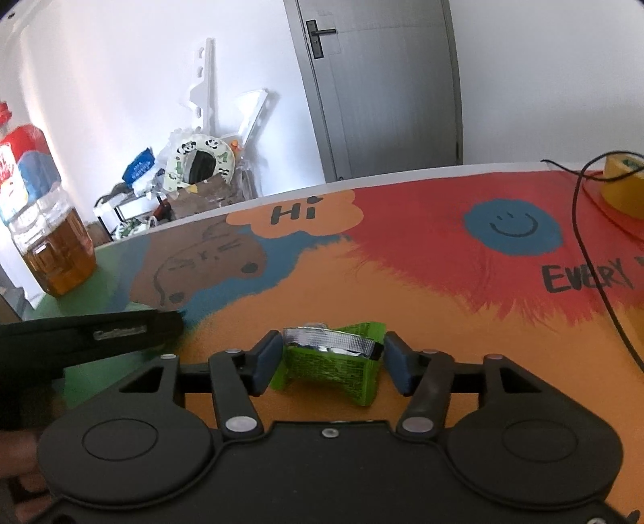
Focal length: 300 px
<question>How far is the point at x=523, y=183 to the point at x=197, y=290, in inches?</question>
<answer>Approximately 14.0 in</answer>
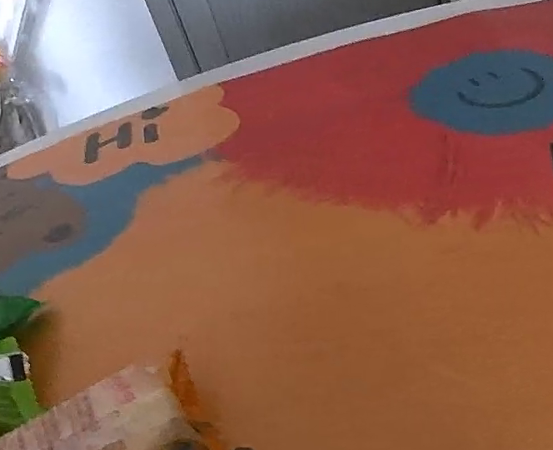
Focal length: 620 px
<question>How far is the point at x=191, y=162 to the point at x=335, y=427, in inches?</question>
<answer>Approximately 7.3 in</answer>
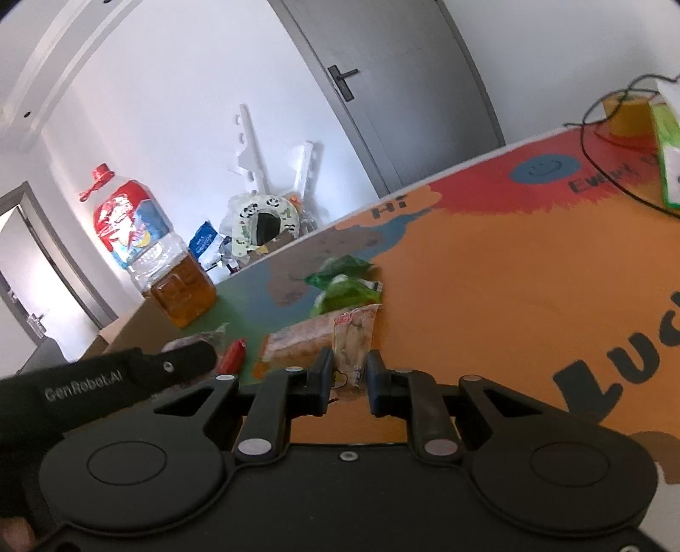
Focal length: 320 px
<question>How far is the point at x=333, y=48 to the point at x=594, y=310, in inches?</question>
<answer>Approximately 71.8 in</answer>
